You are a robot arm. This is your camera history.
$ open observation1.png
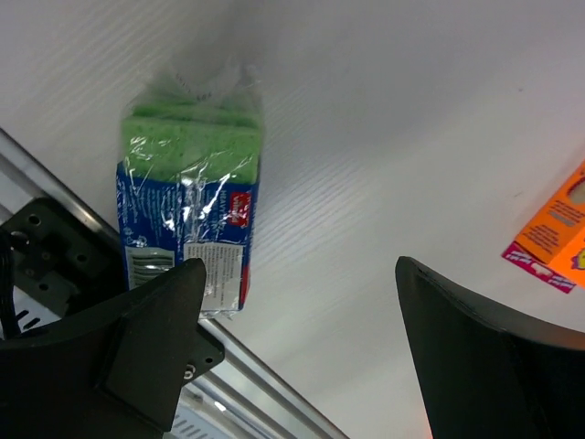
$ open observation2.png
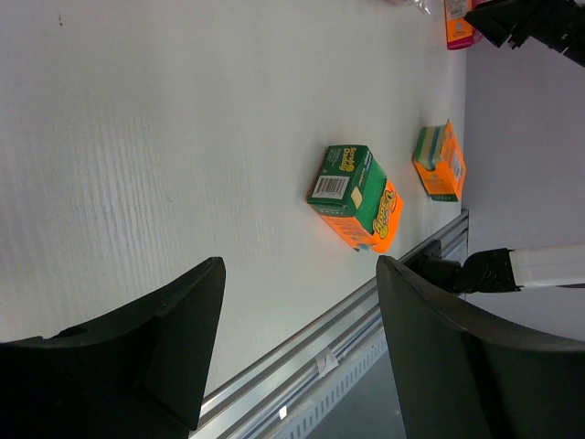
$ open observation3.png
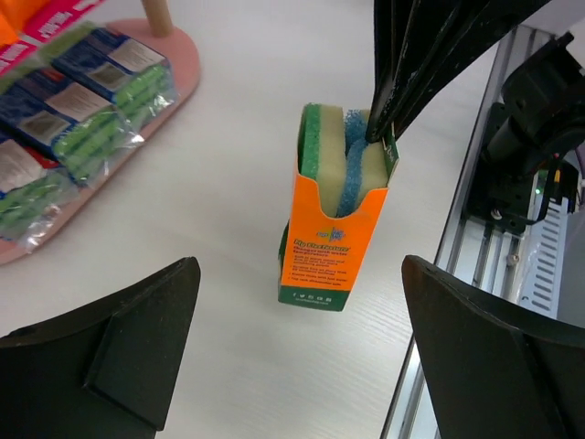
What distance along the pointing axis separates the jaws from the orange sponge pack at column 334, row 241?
1.5 in
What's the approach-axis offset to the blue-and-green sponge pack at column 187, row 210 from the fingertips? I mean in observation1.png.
1.9 in
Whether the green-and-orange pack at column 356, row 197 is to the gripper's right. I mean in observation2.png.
yes
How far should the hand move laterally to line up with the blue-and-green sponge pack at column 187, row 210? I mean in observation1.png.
2.4 in left
